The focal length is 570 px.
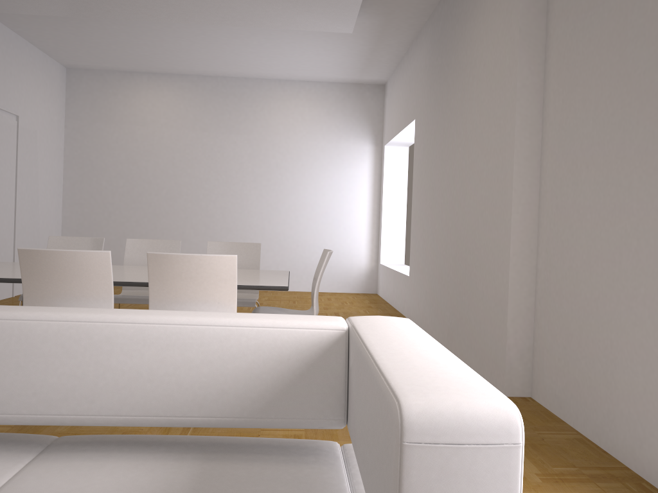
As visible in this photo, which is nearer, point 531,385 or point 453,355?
point 453,355

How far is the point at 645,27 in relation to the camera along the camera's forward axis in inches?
106

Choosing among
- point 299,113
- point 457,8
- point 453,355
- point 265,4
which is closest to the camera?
point 453,355

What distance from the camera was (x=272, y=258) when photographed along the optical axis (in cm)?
944

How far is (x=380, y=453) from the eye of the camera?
905 millimetres

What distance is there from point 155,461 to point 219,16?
18.6ft

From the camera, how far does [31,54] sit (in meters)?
7.98

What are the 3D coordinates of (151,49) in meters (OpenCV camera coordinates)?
(-2.49, -2.61, 8.02)

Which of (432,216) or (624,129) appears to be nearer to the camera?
(624,129)

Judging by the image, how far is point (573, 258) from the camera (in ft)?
10.9

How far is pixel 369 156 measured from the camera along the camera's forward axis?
31.2 ft

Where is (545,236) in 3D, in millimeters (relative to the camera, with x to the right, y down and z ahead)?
(1401, 13, 3680)

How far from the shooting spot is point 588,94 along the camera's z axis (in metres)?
3.21

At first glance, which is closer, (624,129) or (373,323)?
(373,323)

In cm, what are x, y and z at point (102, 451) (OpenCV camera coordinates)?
(-55, 53, 139)

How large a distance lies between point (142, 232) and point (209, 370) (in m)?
8.40

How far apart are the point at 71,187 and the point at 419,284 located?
6050 mm

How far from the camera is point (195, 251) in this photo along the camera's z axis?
9365 millimetres

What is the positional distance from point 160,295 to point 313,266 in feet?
21.2

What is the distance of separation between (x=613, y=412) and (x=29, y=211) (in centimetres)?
782

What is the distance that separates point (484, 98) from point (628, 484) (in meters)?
2.88

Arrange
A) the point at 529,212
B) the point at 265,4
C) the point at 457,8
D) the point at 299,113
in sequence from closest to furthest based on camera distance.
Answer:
1. the point at 529,212
2. the point at 457,8
3. the point at 265,4
4. the point at 299,113

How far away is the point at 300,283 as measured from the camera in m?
9.48
